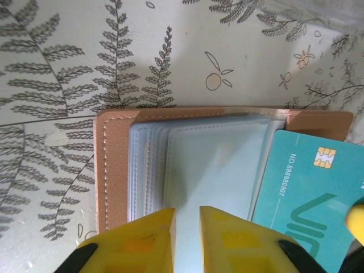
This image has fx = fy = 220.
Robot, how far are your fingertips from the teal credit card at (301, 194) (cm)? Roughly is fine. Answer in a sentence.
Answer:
The distance separating the teal credit card at (301, 194) from the fingertips is 7 cm.
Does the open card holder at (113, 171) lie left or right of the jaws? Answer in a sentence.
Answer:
Compared with the jaws, the open card holder at (113, 171) is off to the left.
